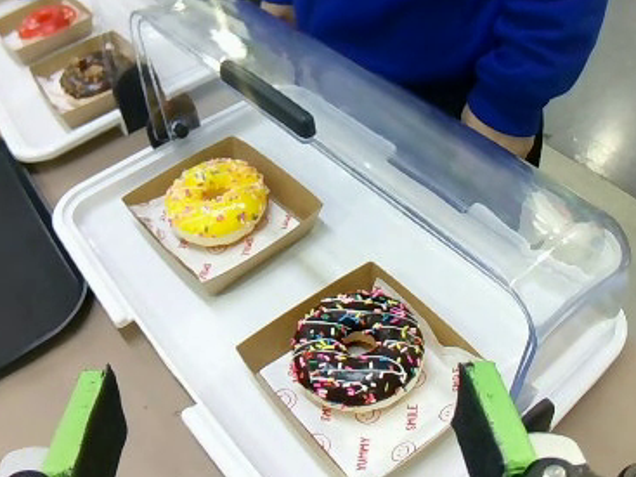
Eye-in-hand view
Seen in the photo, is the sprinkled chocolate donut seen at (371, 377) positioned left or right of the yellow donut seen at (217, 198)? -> right
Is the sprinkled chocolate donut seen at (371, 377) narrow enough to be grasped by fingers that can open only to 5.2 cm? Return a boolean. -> False
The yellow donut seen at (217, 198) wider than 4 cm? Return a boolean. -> True
